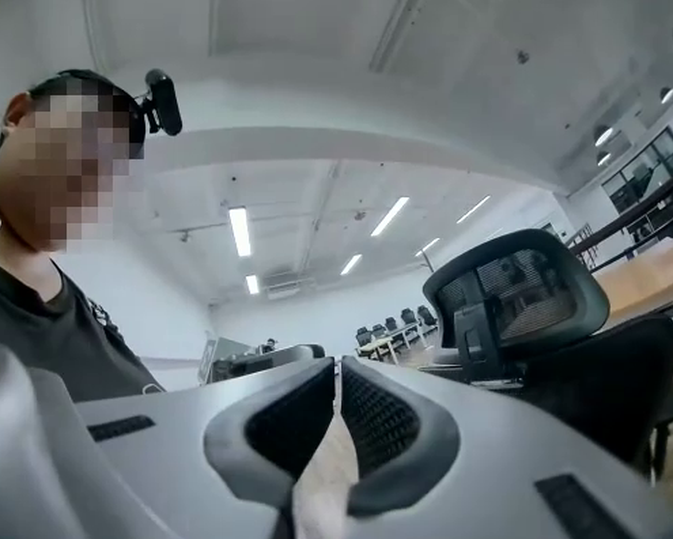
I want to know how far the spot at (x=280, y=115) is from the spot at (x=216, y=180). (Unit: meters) 1.85 metres
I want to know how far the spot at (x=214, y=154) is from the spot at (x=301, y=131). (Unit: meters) 0.48 metres
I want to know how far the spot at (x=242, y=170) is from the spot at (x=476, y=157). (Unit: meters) 2.67 metres
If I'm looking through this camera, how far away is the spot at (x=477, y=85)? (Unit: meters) 1.88 metres
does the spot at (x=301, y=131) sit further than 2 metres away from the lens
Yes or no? No
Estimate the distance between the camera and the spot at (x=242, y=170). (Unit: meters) 2.31 metres
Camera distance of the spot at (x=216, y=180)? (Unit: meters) 2.27 metres
